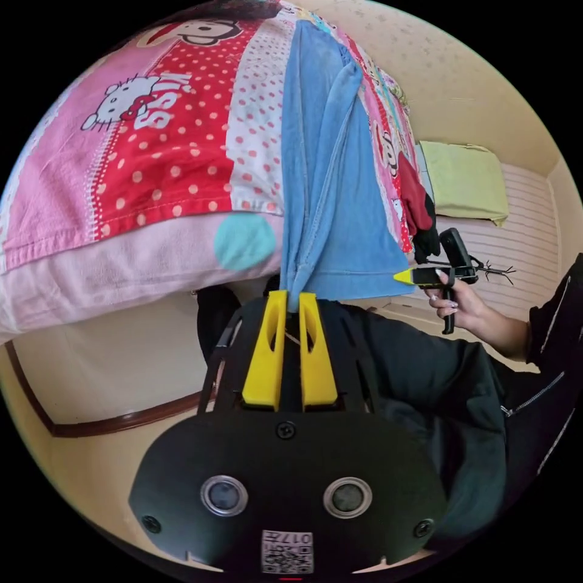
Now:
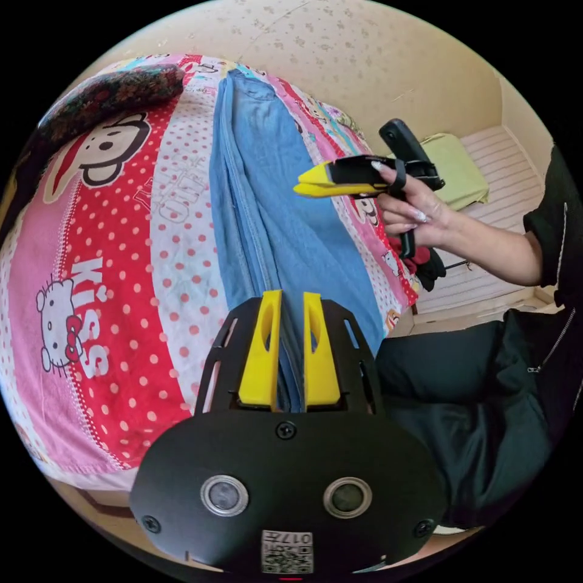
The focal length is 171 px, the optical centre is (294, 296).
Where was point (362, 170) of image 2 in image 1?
moved
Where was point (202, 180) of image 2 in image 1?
[278, 68]
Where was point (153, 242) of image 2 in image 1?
[237, 80]
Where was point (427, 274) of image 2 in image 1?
[423, 246]
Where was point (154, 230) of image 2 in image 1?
[239, 76]
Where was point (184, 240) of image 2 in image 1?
[259, 89]
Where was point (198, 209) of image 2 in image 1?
[273, 80]
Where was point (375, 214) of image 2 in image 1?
[396, 168]
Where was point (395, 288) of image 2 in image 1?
[396, 225]
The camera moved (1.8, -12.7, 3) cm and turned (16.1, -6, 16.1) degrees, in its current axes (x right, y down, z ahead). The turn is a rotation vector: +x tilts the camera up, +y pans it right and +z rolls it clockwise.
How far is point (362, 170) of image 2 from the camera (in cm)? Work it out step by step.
In image 1: it moved, so can't triangulate
Depth ~ 14.7 cm
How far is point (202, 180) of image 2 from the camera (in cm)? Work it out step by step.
In image 1: (278, 68)
Lens distortion: too large to triangulate
Depth ~ 15.6 cm
